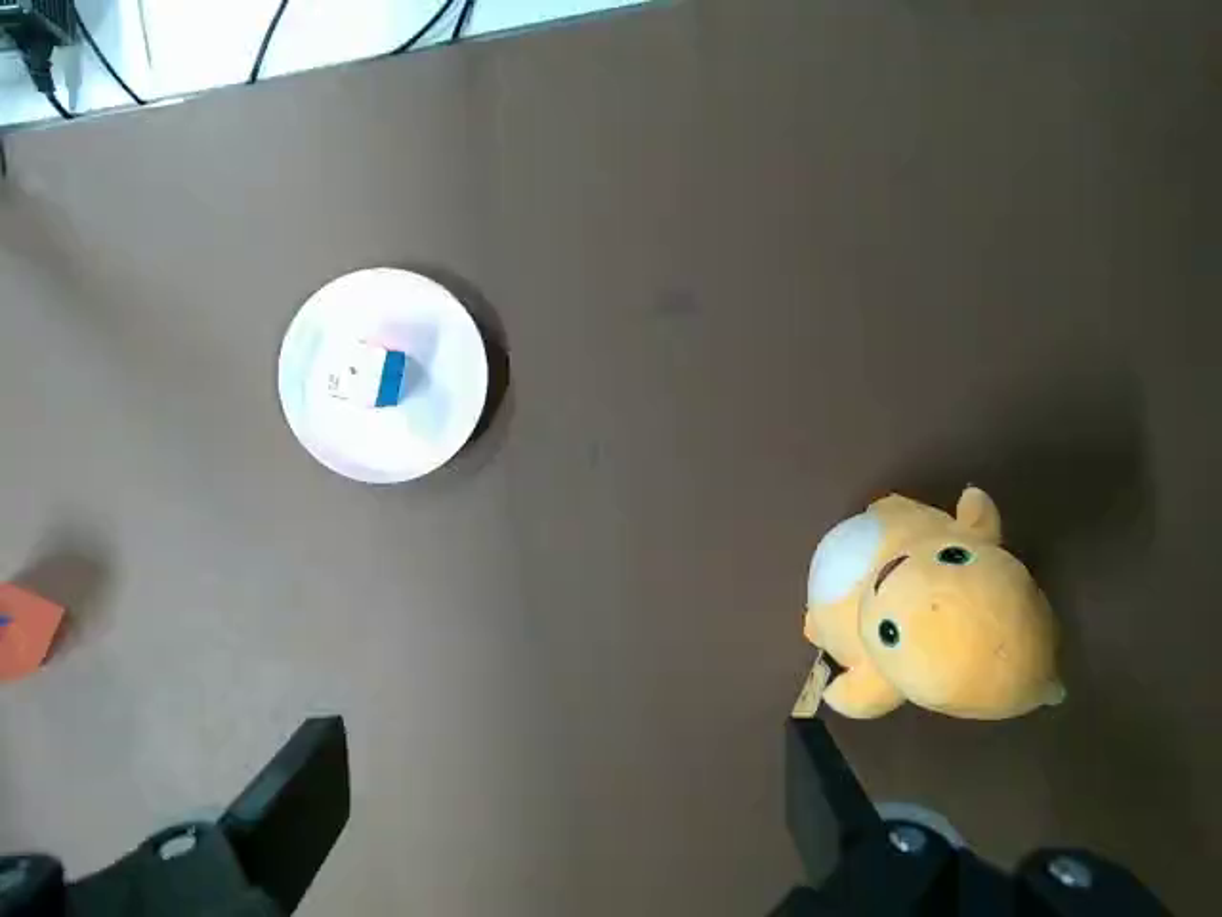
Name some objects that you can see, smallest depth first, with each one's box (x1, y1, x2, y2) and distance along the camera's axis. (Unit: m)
- yellow plush toy: [804, 487, 1065, 720], 0.433 m
- orange block: [0, 583, 65, 680], 0.634 m
- white round plate: [279, 267, 489, 483], 0.636 m

